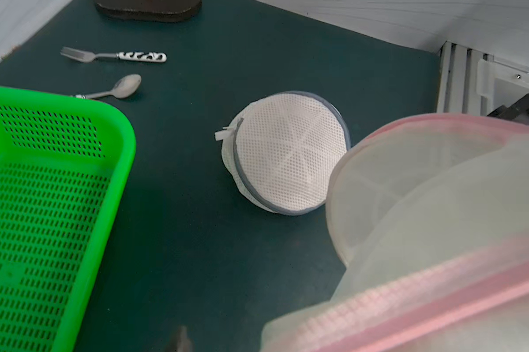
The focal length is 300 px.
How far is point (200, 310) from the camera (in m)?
0.35
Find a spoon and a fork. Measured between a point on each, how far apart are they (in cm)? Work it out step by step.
Spoon: pixel (125, 86), depth ~ 48.4 cm
Fork: pixel (84, 57), depth ~ 52.4 cm
Difference in the image plane ~ 10.5 cm
Depth difference = 52.4 - 48.4 = 4.0 cm
Straight-line distance = sqrt(difference in the image plane**2 + depth difference**2) = sqrt(10.5**2 + 4.0**2) = 11.2 cm
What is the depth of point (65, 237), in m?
0.37
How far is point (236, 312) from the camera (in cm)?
34.8
